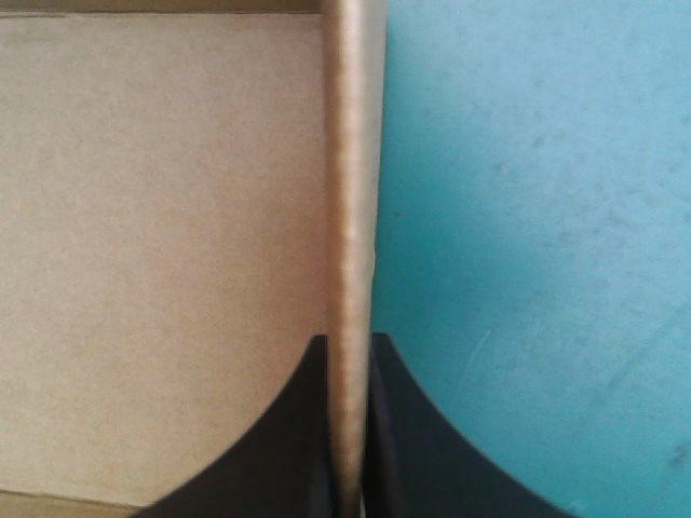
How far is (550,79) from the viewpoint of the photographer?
159 millimetres

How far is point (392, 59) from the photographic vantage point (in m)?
0.17

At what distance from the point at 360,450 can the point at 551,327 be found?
104 millimetres

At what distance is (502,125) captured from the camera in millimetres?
164

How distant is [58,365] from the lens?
0.609ft

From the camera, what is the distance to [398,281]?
177mm

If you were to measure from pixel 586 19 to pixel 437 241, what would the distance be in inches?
3.04

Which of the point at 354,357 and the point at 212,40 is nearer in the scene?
the point at 354,357

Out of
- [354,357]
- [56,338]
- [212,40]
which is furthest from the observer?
[56,338]

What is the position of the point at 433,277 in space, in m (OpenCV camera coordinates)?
(0.029, 0.014, 0.175)

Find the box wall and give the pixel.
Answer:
[351, 162]

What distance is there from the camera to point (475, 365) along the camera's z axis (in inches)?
7.01

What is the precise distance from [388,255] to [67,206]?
10.4cm

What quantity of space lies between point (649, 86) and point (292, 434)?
0.466ft

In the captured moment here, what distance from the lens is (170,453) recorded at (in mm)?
187

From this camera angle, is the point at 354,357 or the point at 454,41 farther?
the point at 454,41

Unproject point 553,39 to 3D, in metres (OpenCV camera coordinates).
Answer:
(0.061, -0.057, 0.157)

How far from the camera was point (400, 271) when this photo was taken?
0.18m
